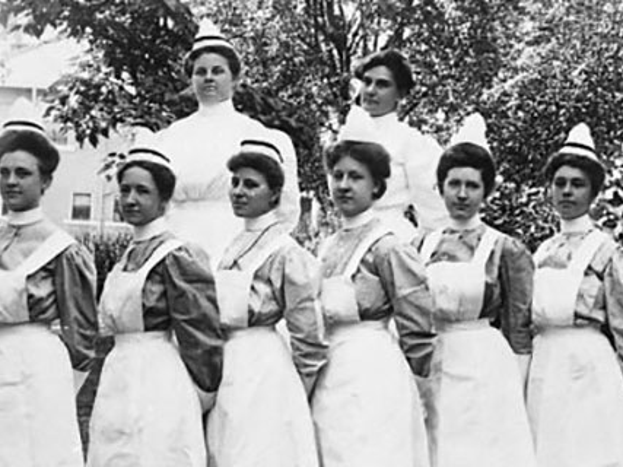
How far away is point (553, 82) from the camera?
65.3 feet

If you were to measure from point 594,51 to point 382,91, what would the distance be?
46.8ft

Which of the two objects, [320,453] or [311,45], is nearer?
[320,453]

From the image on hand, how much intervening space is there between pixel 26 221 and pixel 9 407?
70 centimetres

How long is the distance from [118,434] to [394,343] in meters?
1.17

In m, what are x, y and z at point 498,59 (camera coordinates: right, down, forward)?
(2.58, -2.41, 19.72)

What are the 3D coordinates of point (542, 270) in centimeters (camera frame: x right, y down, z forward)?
(99, 16, 610)

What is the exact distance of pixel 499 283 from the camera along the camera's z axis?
5.90 m

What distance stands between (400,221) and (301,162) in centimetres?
900

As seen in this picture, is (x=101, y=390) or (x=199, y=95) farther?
(x=199, y=95)

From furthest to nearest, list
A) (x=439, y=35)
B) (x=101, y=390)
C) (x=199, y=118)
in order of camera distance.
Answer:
(x=439, y=35), (x=199, y=118), (x=101, y=390)

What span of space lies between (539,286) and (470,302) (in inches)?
16.7

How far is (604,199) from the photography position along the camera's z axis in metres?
8.84

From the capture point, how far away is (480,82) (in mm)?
19632

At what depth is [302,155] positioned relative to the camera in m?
15.7

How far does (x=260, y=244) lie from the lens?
550cm

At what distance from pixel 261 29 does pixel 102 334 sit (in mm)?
14882

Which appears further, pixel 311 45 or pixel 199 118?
pixel 311 45

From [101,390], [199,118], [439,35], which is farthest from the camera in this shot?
[439,35]

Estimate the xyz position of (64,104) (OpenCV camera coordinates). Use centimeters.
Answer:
(-201, -105, 1172)

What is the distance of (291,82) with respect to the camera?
62.6 feet

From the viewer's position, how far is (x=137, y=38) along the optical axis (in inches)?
437

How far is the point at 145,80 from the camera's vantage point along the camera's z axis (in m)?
11.2
